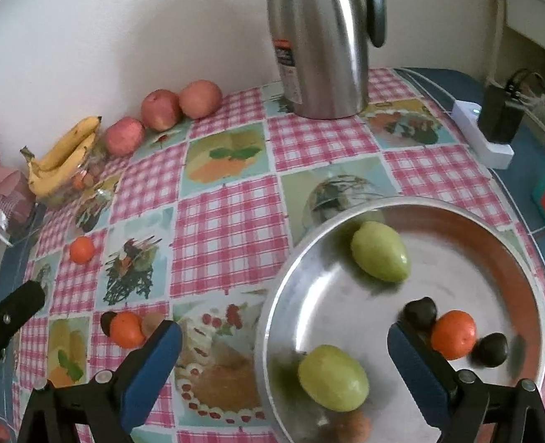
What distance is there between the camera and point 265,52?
0.375 m

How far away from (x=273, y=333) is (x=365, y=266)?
0.267 ft

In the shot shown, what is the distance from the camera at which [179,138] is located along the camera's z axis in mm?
370

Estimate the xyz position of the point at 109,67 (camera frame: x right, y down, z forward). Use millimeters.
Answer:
(-295, -289, 330)

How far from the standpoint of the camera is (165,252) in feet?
0.821

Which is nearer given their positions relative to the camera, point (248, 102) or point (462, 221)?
point (462, 221)

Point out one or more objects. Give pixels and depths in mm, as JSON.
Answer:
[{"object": "steel tray", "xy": [492, 232], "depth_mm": 150}, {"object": "green pear", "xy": [333, 378], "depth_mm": 125}]

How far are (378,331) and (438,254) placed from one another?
8.5 cm

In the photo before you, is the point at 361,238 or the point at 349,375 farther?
the point at 361,238

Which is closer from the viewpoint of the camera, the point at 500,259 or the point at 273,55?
the point at 500,259

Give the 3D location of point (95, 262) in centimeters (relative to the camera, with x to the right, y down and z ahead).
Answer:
(-23.4, 4.6, 27.4)

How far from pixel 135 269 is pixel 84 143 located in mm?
308

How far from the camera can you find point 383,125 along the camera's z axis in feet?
0.943

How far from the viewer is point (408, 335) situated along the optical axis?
0.277 ft

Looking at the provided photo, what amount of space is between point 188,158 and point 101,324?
0.232m

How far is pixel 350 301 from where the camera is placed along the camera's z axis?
0.597 ft

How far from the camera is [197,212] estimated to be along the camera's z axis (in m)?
0.271

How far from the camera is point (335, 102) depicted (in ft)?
0.973
